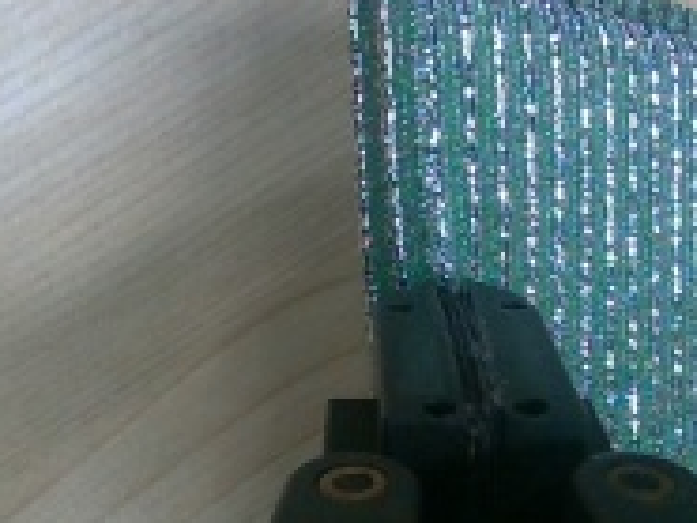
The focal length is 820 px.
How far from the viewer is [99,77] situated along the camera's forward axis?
0.161m

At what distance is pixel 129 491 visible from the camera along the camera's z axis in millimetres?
162

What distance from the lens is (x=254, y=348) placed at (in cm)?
16.4

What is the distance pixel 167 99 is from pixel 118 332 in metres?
0.046

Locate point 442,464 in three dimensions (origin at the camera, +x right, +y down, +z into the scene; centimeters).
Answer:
(0.9, 2.0, 7.9)

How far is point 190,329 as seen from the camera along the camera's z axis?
0.535 ft

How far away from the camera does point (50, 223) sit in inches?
6.29

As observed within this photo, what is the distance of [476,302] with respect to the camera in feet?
0.351

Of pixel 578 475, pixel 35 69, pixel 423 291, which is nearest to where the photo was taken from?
pixel 578 475

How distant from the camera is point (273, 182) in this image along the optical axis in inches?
6.47

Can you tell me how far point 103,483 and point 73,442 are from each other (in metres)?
0.010

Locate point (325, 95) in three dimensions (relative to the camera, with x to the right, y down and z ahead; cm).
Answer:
(-0.4, -3.2, 16.5)

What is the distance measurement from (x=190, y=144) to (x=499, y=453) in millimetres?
104

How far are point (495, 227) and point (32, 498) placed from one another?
0.349 ft

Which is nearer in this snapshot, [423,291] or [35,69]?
[423,291]

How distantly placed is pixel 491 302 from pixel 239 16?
87 millimetres

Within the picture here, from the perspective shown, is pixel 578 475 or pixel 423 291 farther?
pixel 423 291

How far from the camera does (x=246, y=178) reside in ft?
0.537

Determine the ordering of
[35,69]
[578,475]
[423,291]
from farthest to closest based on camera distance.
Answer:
[35,69], [423,291], [578,475]

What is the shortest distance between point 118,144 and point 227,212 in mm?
24

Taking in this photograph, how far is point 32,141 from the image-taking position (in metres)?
0.159

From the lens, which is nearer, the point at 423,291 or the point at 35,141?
the point at 423,291

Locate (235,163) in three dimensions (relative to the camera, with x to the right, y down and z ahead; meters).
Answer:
(-0.022, -0.019, 0.163)
